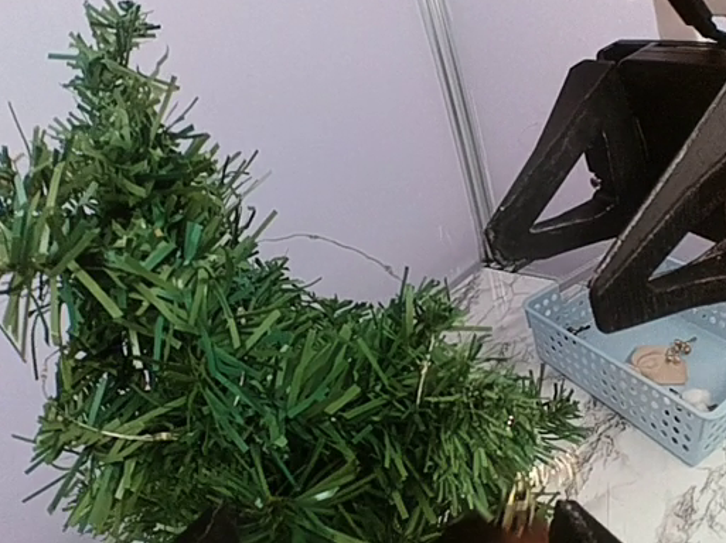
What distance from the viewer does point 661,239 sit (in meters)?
0.10

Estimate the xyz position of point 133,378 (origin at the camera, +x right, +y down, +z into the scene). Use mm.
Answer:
(-59, 27, 110)

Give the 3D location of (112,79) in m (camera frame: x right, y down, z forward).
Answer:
(-0.068, -0.052, 0.110)

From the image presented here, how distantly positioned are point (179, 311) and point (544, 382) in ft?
1.74

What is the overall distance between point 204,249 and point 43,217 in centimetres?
4.1

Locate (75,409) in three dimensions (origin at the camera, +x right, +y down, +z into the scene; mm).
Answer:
(-77, 36, 107)

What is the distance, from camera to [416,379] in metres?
0.12

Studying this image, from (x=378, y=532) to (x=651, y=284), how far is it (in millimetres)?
99

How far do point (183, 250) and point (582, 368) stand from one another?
49.4 centimetres

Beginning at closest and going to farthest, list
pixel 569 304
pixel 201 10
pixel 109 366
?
pixel 109 366, pixel 201 10, pixel 569 304

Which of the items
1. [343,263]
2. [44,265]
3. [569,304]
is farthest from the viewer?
[343,263]

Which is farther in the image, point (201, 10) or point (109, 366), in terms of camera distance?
point (201, 10)

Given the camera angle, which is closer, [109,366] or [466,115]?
[109,366]

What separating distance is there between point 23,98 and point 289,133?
0.35 m

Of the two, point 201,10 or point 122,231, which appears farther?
point 201,10

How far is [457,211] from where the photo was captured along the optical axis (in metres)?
0.86

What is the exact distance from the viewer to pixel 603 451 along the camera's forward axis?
421 millimetres

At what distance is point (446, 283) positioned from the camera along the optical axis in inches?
33.37

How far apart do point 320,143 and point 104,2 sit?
0.35m

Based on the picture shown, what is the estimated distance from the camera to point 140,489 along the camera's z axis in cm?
11.1

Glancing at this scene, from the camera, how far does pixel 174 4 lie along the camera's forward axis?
496 mm

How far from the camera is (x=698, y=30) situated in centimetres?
11.3

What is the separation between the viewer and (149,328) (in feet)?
0.33
